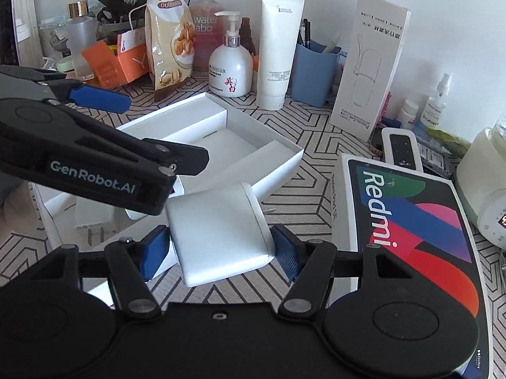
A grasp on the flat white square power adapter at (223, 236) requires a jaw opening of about 4.9 cm.
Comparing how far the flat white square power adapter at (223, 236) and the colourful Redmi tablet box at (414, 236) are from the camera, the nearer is the flat white square power adapter.
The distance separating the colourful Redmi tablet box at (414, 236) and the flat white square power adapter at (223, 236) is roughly 19.2 cm.
